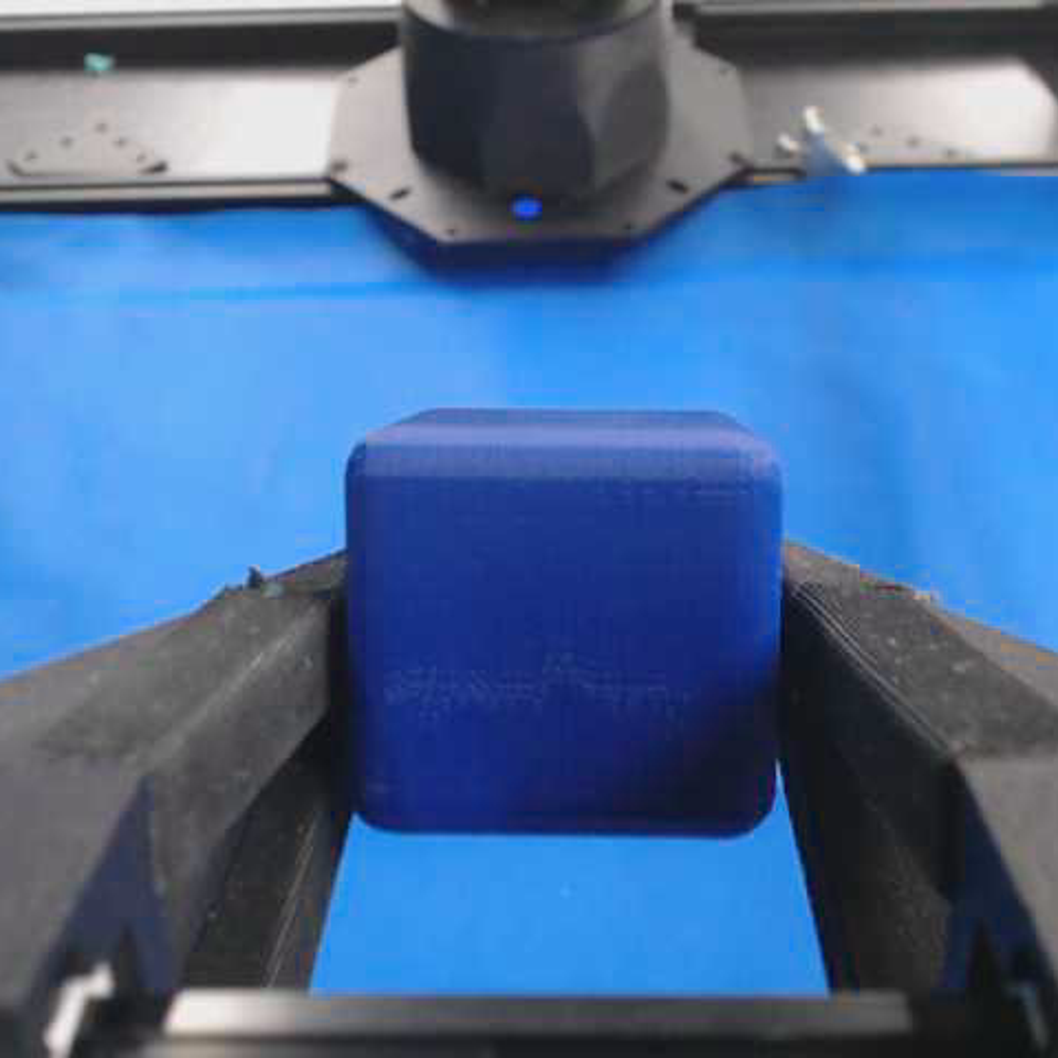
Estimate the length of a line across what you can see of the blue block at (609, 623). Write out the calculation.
Real span ≈ 4.2 cm
Edges: (347, 623), (779, 623)
Span in the image = 779 - 347 = 432 px
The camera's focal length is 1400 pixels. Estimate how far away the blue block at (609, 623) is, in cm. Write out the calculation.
Depth = focal length * real span / span in the image = 1400 * 4.2 / 432 = 13.6 cm
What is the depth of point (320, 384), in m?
0.577
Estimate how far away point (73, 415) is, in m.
0.568
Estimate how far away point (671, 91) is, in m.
0.648
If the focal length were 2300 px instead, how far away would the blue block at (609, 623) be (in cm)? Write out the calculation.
Depth = focal length * real span / span in the image = 2300 * 4.2 / 432 = 22.4 cm
